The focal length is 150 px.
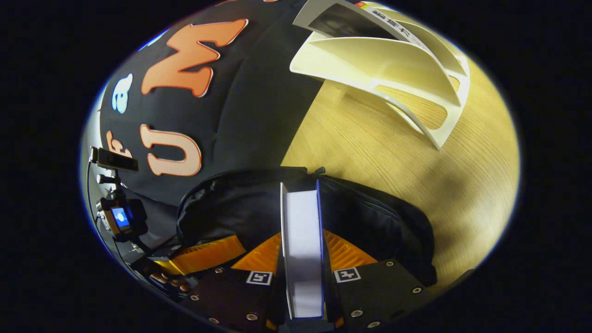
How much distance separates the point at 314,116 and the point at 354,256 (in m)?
0.505

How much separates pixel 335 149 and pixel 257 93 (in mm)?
334

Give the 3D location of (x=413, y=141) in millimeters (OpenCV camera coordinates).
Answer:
(179, -50, 172)

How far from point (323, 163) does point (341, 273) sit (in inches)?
13.65

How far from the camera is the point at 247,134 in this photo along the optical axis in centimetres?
53.4

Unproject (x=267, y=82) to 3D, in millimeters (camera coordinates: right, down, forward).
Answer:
(-99, -332, 403)

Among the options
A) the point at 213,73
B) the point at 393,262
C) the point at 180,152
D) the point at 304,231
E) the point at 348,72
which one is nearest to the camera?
the point at 393,262

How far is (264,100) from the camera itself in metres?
0.455

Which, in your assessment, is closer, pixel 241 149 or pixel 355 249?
pixel 355 249

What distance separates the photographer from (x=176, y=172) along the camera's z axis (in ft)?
1.734

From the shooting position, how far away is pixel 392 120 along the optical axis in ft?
0.689

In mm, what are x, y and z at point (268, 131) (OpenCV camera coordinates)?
(-114, -176, 557)

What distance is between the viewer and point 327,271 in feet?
0.245

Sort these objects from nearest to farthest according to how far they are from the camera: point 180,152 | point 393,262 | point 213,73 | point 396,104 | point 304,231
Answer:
point 393,262 < point 396,104 < point 304,231 < point 213,73 < point 180,152

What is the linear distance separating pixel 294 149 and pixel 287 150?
72 mm

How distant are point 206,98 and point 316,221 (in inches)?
19.82

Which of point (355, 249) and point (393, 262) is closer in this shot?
point (393, 262)

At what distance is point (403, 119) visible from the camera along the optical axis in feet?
0.543

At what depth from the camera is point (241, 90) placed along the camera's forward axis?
394mm

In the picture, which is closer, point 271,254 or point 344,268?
point 344,268

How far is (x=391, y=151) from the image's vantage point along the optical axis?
21.1cm

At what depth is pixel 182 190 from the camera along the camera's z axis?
2.021 feet

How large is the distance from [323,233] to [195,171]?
2.175ft
